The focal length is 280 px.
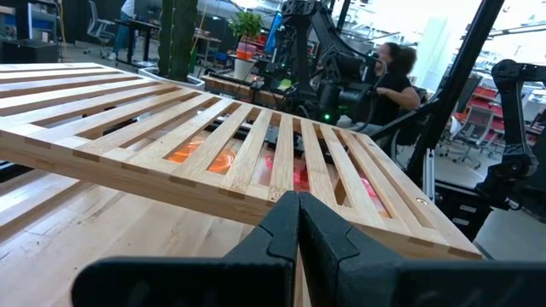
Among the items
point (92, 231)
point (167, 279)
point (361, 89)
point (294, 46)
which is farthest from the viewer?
point (294, 46)

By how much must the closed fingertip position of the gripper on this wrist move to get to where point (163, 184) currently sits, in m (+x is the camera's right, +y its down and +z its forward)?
(-0.070, -0.004, 0.039)

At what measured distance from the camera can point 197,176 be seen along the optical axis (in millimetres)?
150

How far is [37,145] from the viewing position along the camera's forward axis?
14.6cm

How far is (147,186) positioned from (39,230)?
0.823ft

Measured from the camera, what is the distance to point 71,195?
36.8 cm

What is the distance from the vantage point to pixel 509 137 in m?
0.772

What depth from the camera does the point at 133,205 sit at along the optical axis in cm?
38.2

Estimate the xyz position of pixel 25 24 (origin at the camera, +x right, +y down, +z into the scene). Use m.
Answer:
(-3.041, -1.603, 3.336)

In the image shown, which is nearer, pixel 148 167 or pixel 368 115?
pixel 148 167

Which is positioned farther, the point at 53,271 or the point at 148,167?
the point at 53,271

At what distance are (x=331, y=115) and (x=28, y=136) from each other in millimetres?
543

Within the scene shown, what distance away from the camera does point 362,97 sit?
1.836 ft

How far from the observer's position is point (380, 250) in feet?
0.204

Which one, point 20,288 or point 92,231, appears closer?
point 20,288

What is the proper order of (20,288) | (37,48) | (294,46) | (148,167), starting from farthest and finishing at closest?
(37,48) → (294,46) → (20,288) → (148,167)

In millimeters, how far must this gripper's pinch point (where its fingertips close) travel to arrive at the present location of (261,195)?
43

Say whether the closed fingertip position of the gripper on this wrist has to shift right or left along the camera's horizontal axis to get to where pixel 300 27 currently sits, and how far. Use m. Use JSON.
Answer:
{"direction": "right", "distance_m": 0.059}

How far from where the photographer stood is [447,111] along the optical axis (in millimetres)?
707

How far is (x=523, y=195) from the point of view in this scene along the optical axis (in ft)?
2.614

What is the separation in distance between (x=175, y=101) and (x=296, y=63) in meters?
0.497

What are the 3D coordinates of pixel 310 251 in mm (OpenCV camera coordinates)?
(10, 28, 81)

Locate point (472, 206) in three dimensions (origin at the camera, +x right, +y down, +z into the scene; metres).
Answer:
(0.572, 0.148, 0.791)

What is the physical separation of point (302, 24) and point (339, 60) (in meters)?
0.209

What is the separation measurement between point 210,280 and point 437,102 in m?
0.807

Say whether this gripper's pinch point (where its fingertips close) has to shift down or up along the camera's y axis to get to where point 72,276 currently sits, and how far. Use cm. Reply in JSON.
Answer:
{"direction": "down", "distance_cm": 9.6}

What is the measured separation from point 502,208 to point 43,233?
3.452ft
